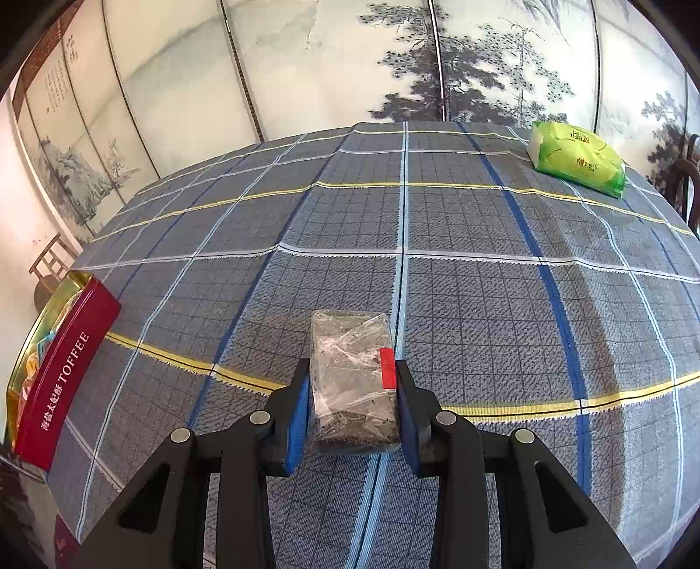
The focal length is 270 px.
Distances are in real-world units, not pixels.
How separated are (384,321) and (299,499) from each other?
0.092 m

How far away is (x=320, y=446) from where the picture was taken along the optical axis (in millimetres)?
92

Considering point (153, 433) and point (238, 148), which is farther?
point (238, 148)

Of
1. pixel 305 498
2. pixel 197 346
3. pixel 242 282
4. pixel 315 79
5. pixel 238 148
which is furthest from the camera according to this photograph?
pixel 238 148

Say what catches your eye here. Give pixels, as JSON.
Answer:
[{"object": "tin", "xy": [65, 363]}]

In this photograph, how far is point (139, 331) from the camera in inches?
7.29

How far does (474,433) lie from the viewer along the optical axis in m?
0.066

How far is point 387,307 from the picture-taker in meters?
0.159

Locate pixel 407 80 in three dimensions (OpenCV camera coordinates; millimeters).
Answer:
(132, -500, 465)

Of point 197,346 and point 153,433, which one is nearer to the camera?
point 153,433

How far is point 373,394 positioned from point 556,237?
7.79 inches

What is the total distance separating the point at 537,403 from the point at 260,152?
1.824 feet

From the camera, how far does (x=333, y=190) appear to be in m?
0.270

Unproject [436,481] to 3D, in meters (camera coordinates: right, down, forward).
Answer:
(0.037, 0.079, 0.092)

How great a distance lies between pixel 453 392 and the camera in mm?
118

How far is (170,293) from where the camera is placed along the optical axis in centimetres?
21.1

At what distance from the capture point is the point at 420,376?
0.127m

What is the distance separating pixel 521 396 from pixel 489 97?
67.7 cm
